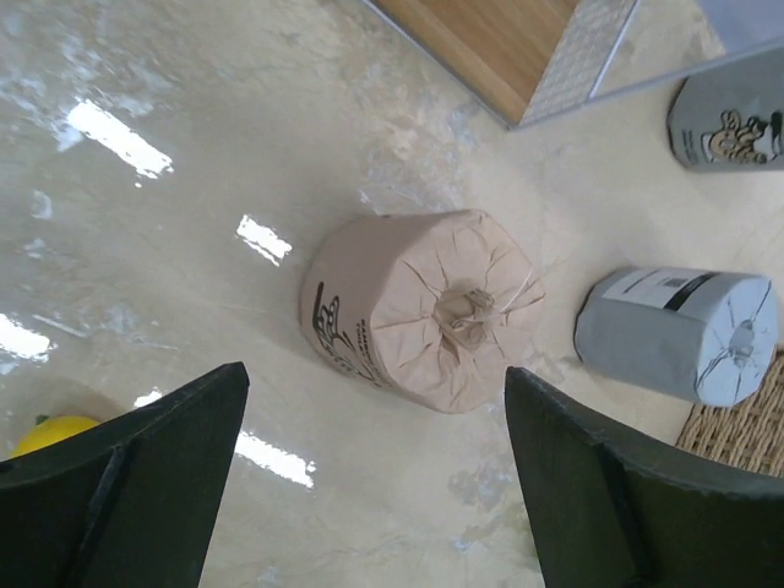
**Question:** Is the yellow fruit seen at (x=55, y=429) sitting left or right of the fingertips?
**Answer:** left

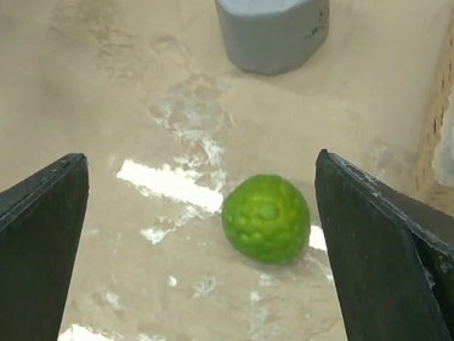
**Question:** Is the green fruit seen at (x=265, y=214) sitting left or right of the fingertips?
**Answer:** right

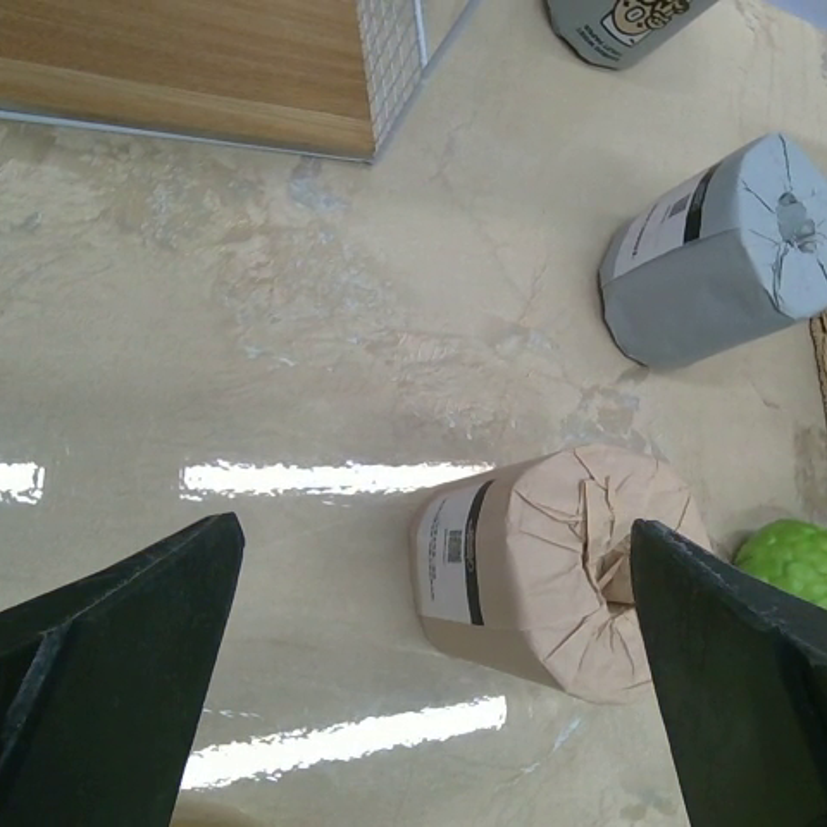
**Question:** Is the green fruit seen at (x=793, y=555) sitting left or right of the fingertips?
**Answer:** right

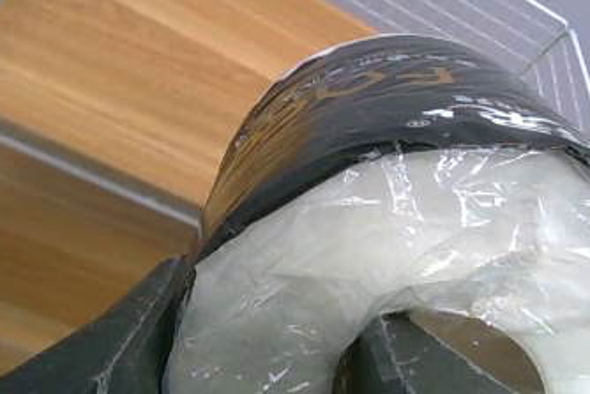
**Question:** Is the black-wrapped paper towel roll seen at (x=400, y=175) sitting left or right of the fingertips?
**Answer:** right

